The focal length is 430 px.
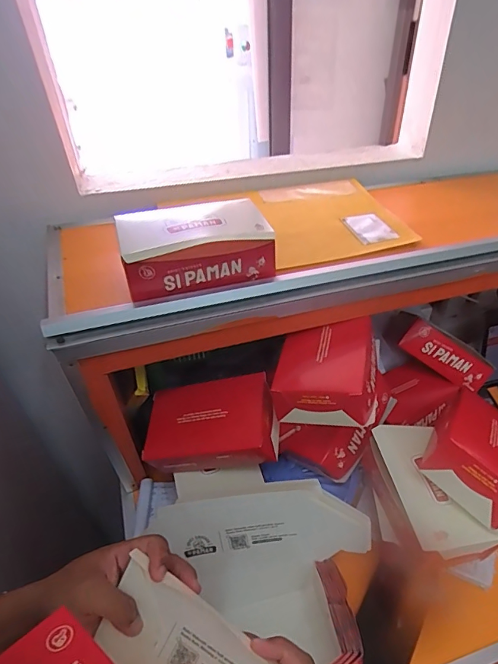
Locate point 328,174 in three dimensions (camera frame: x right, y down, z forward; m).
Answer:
(0.141, -0.265, 0.797)

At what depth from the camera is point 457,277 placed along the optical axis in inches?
23.46

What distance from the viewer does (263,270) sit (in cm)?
54.4

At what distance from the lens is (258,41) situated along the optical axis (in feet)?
7.079

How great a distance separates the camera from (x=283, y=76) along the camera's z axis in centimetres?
222.7

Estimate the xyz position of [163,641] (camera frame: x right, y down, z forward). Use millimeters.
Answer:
(-76, 273, 350)

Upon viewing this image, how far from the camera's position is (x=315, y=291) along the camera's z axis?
1.793 feet

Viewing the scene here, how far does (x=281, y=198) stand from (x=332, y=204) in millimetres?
92

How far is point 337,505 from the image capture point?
0.485 meters

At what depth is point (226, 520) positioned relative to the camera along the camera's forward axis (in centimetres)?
48.5

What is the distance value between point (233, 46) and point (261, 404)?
7.251ft

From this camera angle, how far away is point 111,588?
353 millimetres

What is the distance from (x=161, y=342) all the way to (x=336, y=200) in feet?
1.316

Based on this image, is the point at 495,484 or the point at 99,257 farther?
the point at 99,257

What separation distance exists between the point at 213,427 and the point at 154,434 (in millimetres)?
88

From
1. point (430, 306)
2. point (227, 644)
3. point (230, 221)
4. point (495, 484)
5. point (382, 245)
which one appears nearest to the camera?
point (227, 644)

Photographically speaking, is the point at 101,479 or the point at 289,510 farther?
the point at 101,479

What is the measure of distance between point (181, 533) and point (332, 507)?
180 mm

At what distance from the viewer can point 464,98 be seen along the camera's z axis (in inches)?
30.68

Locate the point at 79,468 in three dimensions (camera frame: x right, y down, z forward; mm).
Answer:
(-367, 303, 945)

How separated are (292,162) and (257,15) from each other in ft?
5.334

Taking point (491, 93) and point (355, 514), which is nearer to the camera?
point (355, 514)

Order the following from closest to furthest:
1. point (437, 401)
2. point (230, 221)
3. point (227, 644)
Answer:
point (227, 644) < point (230, 221) < point (437, 401)
